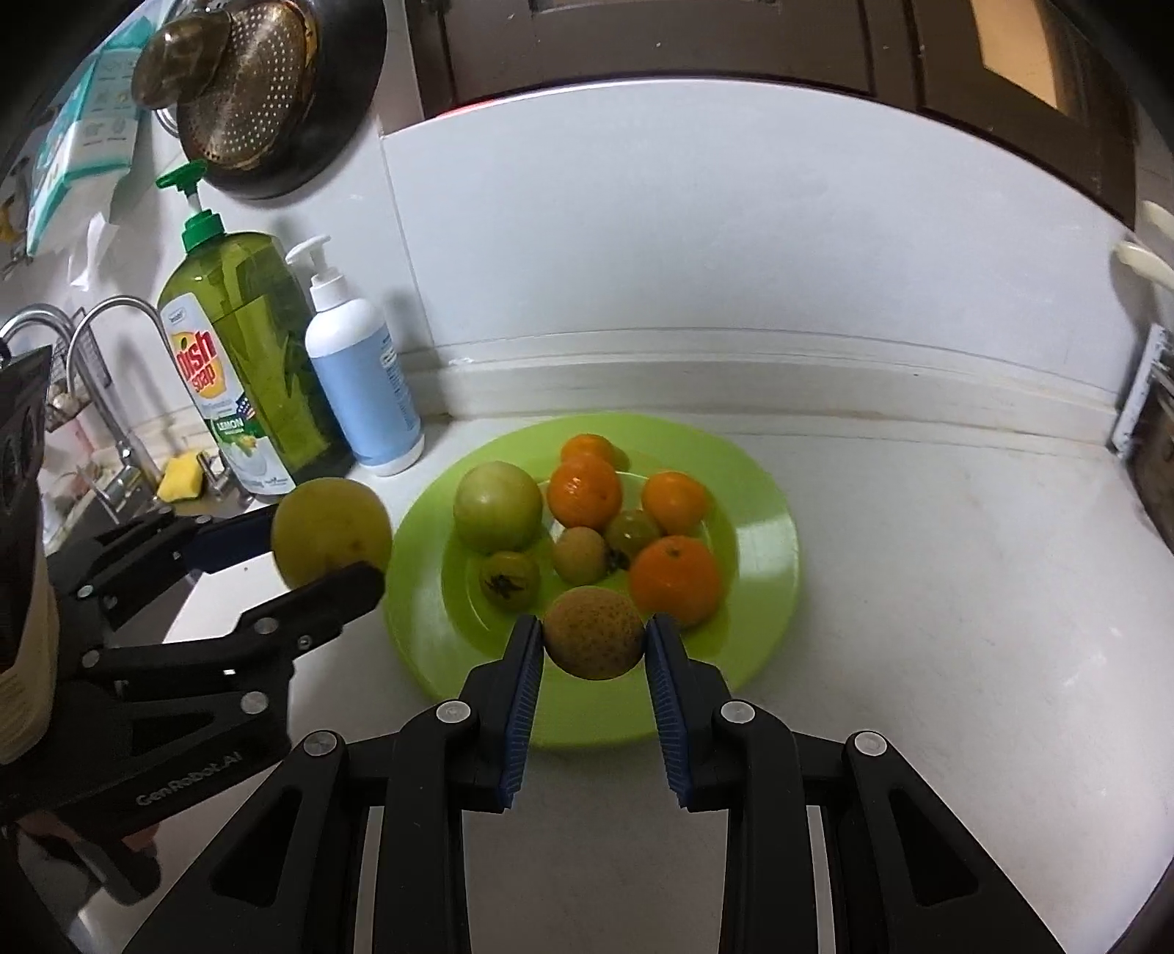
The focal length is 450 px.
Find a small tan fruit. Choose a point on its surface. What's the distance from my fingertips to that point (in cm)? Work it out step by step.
Where the fingertips would meet: pixel (597, 629), depth: about 12.9 cm
Small tan fruit: pixel (578, 555), depth: about 21.6 cm
Ahead = object depth - fingertip depth = 21.6 - 12.9 = 8.7 cm
Right of the fingertips: about -0.8 cm
Down from the fingertips: about -1.3 cm
Straight-line distance = sqrt(ahead^2 + right^2 + down^2) = sqrt(8.7^2 + (-0.8)^2 + (-1.3)^2) = 8.8 cm
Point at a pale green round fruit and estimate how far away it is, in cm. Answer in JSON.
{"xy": [497, 507], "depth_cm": 22.9}
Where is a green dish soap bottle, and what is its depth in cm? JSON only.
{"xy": [235, 368], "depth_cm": 22.5}
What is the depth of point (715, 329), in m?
0.307
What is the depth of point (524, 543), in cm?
24.4
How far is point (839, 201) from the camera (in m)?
0.218
